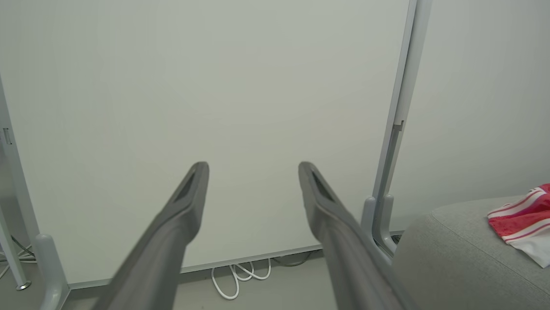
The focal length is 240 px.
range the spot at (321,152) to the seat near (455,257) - 383mm.
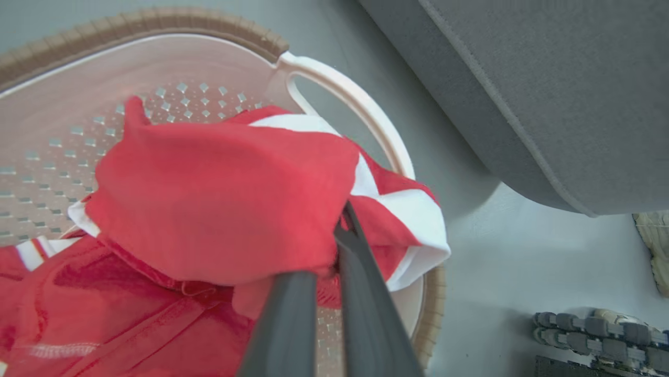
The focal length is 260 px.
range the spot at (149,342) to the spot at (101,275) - 59mm.
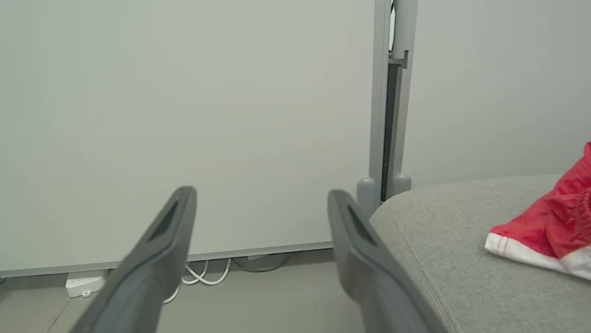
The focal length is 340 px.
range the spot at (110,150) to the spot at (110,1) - 283mm.
